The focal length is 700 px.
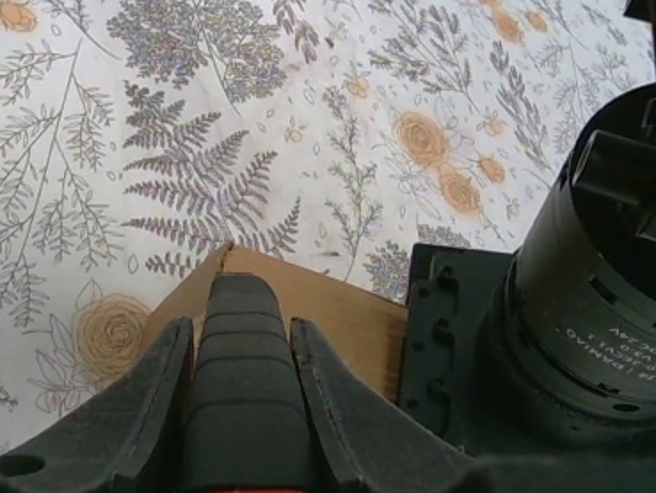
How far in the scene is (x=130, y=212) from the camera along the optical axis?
32.7 cm

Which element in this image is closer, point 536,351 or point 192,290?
point 536,351

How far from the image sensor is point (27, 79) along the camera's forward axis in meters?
0.33

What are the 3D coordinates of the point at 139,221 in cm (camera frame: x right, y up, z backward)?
(-9.0, 1.2, -32.8)

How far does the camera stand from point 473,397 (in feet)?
0.75

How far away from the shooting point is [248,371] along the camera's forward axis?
103mm

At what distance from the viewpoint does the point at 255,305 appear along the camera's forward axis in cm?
13.1

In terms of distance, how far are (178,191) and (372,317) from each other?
13.9 cm

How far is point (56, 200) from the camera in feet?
1.02

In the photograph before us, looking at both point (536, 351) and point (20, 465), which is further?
point (536, 351)

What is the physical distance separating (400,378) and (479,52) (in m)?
0.34

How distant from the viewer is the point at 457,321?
24.1 cm

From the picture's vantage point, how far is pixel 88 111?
337 millimetres

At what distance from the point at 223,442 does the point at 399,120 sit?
14.98 inches

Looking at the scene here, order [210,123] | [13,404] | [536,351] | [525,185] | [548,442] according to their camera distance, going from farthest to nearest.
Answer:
[525,185] > [210,123] > [13,404] > [548,442] > [536,351]

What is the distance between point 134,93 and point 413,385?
0.21m

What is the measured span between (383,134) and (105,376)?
9.00 inches

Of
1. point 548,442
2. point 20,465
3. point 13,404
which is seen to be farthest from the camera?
point 13,404

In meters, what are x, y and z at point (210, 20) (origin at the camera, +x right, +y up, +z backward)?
(-0.069, 0.132, -0.402)

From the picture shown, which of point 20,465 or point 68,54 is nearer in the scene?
point 20,465

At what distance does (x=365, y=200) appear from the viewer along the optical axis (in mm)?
406

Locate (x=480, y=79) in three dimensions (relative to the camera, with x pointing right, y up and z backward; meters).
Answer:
(0.106, 0.118, -0.505)

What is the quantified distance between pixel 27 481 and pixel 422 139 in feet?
1.33
